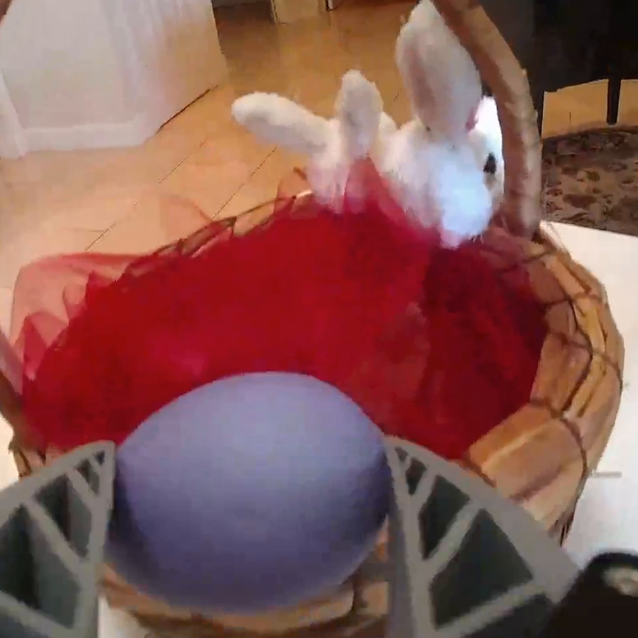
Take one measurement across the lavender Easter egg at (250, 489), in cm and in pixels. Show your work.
Physical span ≈ 4.2 cm
Endpoints: (239, 613), (262, 373)
Span in the image = √((262 - 239)² + (613 - 373)²) = 241 px
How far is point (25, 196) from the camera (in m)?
2.907
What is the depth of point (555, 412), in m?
0.194
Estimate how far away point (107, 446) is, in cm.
11.6
